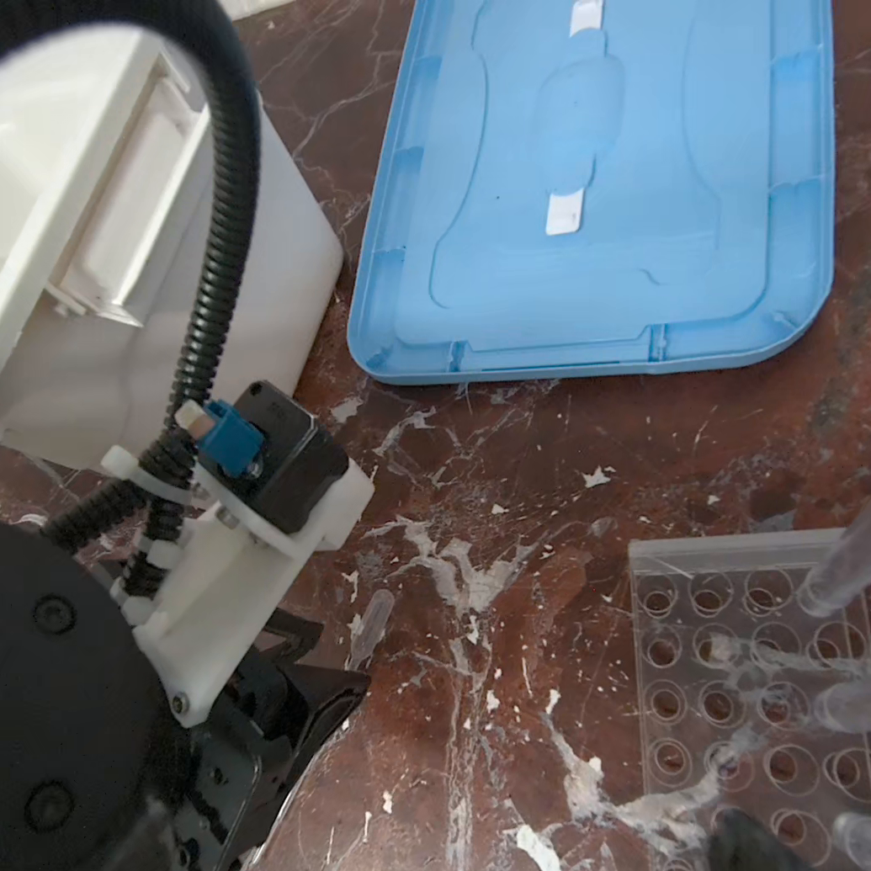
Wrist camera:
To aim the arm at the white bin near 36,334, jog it 143 millimeters to the left and 47 millimeters up.
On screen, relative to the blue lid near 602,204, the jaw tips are lower.
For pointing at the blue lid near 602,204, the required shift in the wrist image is up.
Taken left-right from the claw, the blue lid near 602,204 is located 97 millimeters to the right.
